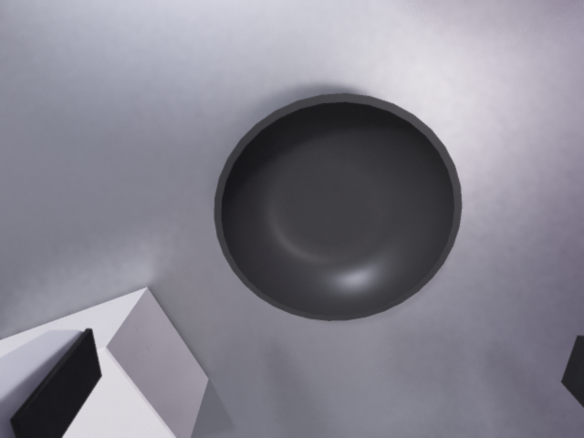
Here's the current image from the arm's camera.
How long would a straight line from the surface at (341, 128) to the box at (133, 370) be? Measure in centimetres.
Looks like 13.9 centimetres.
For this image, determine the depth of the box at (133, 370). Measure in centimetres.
It's 16.3 centimetres away.
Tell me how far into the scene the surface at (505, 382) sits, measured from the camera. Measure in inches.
Somewhere near 8.3 inches.
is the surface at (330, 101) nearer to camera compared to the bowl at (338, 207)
yes
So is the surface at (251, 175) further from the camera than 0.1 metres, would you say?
yes
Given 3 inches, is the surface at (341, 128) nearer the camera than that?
no
